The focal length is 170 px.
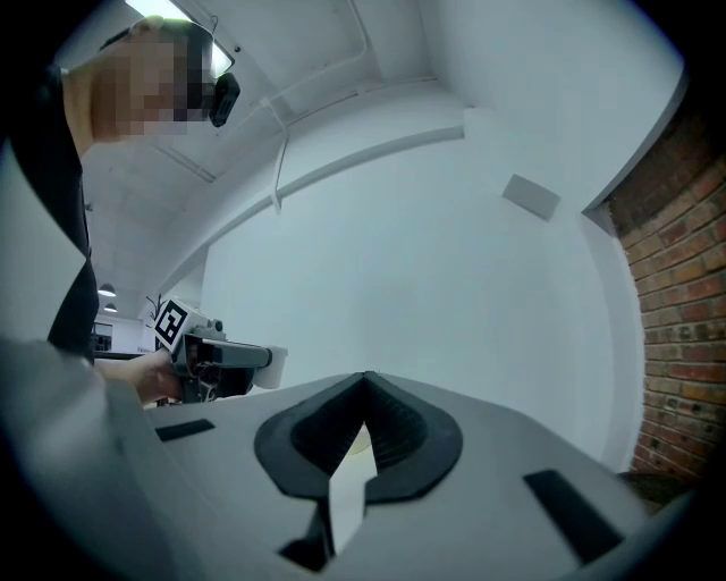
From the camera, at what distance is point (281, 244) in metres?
0.946

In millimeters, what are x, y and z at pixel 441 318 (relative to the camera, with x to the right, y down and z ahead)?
(278, 103, 592)

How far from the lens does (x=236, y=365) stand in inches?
7.13

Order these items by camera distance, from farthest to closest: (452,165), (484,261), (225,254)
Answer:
(225,254) > (452,165) > (484,261)

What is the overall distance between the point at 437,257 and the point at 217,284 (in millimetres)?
1578

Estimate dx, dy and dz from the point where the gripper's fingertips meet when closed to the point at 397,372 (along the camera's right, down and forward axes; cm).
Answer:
(12.7, 25.7, 49.3)

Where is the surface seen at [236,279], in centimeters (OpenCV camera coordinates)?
(-91.4, -7.3, 104.7)

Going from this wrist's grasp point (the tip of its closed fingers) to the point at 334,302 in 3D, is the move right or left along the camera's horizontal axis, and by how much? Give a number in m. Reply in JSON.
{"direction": "left", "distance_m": 0.132}

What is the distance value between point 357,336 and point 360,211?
59.3 cm

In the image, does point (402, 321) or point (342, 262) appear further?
point (342, 262)

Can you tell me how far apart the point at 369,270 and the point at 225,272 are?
1.193m

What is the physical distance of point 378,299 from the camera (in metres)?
0.686

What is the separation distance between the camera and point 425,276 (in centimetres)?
64.3

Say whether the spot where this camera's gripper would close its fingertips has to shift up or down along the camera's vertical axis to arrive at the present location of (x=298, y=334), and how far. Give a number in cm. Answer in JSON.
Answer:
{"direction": "down", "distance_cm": 15.8}

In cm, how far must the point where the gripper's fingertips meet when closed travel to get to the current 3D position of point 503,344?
64.6

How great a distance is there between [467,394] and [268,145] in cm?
246.0

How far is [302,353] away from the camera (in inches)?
29.41

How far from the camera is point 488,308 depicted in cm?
54.3

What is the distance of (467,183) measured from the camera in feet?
2.163

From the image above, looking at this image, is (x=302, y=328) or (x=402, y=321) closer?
(x=402, y=321)

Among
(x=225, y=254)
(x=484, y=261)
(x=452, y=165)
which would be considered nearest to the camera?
(x=484, y=261)

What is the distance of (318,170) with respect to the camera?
36.55 inches

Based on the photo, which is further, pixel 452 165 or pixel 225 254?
pixel 225 254

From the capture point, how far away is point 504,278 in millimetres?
541

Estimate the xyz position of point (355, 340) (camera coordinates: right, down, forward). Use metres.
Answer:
(-0.041, 0.208, 0.680)

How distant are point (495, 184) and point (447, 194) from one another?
0.814ft

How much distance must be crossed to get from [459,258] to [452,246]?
0.057m
